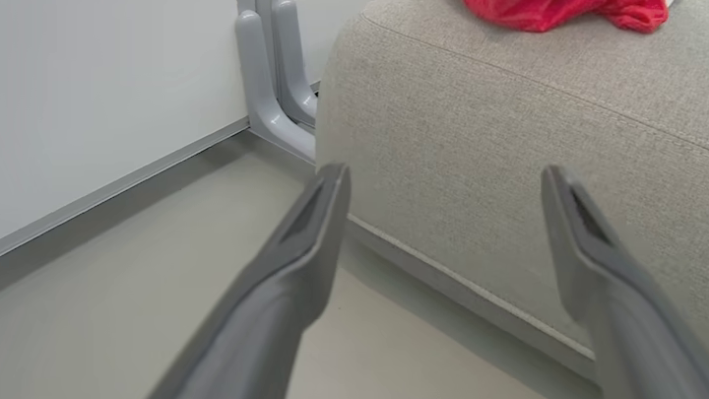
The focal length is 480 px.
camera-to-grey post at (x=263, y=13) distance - 27.1 in
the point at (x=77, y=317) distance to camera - 23.0 in
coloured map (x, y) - not in frame
